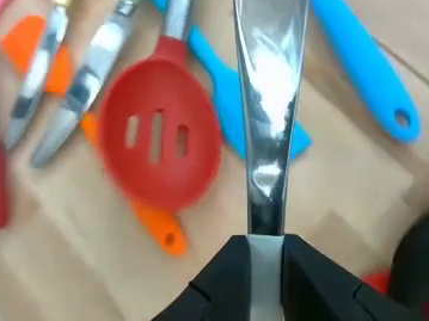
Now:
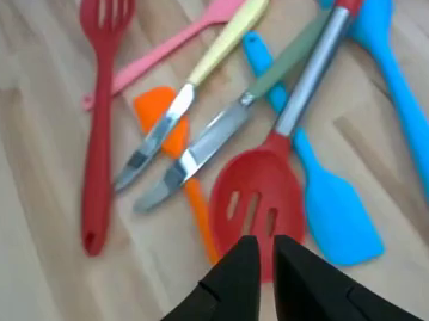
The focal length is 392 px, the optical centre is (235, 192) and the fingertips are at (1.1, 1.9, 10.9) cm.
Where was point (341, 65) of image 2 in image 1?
out of view
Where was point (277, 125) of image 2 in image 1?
[165, 29]
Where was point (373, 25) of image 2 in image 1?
out of view
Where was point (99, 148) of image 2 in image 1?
out of view
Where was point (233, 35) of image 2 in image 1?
out of view
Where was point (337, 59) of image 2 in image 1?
out of view
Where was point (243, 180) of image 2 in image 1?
[138, 101]
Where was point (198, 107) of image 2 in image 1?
[77, 31]
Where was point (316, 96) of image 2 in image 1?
out of view
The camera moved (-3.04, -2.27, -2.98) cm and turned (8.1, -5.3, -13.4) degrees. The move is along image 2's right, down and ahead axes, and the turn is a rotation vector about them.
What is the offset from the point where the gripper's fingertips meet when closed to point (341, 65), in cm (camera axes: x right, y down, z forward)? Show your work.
Same point in image 1: out of view, so can't triangulate
Estimated depth ≈ 31.0 cm
Right of the camera = (x − centre x) × depth / focal length = (341 − 235) × 31.0 / 392 = 8.4 cm
Down from the camera = (y − centre y) × depth / focal length = (65 − 192) × 31.0 / 392 = -10.0 cm
From the fingertips = (right, down, depth) − fingertips = (8.4, -10.0, 31.0) − (1.1, 1.9, 10.9) = (7.3, -11.9, 20.1) cm
If I closed now, would that point be between the fingertips? no
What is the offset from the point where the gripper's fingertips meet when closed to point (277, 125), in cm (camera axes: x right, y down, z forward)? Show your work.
Same point in image 1: (165, 29)
Lens distortion: small
Corrected for the turn = (165, 29) rotated by (-8.1, 5.3, 13.4) degrees = (235, 85)
Parallax in x = 235 − 277 = -42 px
Pixels from centre = 235 − 235 = 0 px
Depth = (focal length × move right − pixels from centre × move ahead) / parallax = (392 × (-3.04) − 0 × (-2.98)) / (-42) = (-1191.68 − 0) / (-42) = -1191.68 / (-42) = 28.4 cm
Right of the camera = (x − centre x) × depth / focal length = (277 − 235) × 28.4 / 392 = 3.0 cm
Down from the camera = (y − centre y) × depth / focal length = (125 − 192) × 28.4 / 392 = -4.9 cm
From the fingertips = (right, down, depth) − fingertips = (3.0, -4.9, 28.4) − (1.1, 1.9, 10.9) = (1.9, -6.8, 17.5) cm
If I closed now, would that point be between the fingertips? no
